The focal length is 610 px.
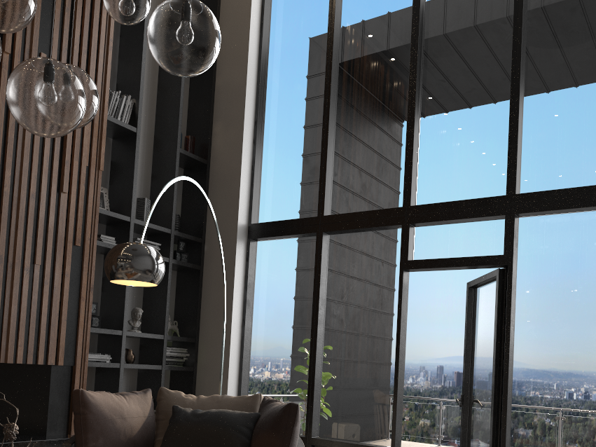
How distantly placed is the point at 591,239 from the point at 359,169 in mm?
2094

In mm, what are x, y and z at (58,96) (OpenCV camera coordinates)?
(-725, -378, 1930)

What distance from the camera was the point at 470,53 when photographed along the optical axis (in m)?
5.49

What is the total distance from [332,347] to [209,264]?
1.58 metres

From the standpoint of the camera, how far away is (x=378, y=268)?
5490mm

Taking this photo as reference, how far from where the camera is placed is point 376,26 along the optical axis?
6.09 meters

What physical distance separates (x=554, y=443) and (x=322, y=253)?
99.6 inches

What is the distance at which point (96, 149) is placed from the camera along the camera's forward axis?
513 cm

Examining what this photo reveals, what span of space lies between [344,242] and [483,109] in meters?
1.59

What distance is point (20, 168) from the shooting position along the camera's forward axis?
454 centimetres

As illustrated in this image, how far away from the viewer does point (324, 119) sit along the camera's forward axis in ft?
19.9

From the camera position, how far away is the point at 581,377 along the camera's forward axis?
438 cm

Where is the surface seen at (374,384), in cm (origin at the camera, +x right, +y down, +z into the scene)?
(67, 140, 524)

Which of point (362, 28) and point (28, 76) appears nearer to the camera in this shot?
point (28, 76)

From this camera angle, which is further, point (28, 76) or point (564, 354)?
point (564, 354)

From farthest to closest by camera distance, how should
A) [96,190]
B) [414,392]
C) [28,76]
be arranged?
[414,392] → [96,190] → [28,76]

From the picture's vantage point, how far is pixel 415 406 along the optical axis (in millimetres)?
9681

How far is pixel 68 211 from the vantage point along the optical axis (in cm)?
483

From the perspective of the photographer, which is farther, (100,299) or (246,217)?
(246,217)

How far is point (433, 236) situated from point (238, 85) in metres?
2.62

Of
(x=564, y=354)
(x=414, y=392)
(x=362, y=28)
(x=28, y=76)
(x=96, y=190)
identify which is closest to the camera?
(x=28, y=76)

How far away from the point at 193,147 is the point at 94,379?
2570 millimetres

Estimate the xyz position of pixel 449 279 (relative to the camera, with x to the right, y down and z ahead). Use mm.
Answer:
(5671, 2112, 23112)
